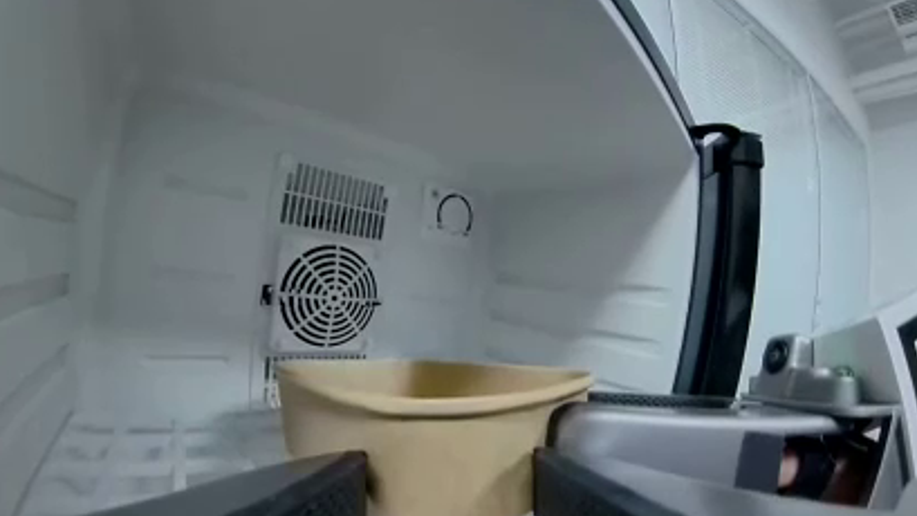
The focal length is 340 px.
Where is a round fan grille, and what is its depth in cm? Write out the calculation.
Position in the image: (330, 303)
Edge pixels: (291, 332), (364, 259)
Size in pixels = √((364 - 291)² + (332 - 259)²) = 103 px
True size ≈ 8.1 cm
Depth = focal length × true size / size in pixels = 340 × 8.1 / 103 = 26.7 cm
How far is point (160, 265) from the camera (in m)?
0.184
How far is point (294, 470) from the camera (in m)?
0.075
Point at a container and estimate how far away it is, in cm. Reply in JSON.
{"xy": [449, 436], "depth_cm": 8.6}
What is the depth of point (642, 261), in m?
0.246
